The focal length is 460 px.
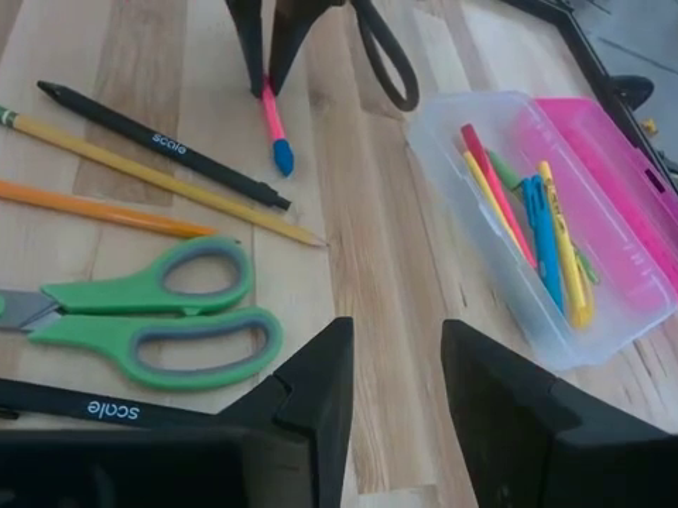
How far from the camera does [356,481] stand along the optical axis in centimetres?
21.1

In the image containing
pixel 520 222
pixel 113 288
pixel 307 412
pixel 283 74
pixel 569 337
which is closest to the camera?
pixel 307 412

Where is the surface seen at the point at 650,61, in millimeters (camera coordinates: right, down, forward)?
(2338, -1447, 3340)

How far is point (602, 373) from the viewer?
315 millimetres

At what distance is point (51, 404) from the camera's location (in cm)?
17.4

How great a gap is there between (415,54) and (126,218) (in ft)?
1.050

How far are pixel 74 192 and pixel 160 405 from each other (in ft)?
0.374

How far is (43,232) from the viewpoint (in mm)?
212

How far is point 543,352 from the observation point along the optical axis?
28.7 cm

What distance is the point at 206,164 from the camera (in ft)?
0.856

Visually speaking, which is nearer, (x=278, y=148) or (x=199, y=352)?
(x=199, y=352)

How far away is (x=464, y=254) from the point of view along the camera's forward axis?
0.318 metres

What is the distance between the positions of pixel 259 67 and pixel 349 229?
0.129 m

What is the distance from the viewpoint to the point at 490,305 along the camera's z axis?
11.96 inches

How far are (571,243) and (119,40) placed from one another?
0.353 m

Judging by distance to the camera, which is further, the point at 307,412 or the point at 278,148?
the point at 278,148

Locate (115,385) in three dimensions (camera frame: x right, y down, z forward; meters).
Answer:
(-0.092, 0.055, 0.192)
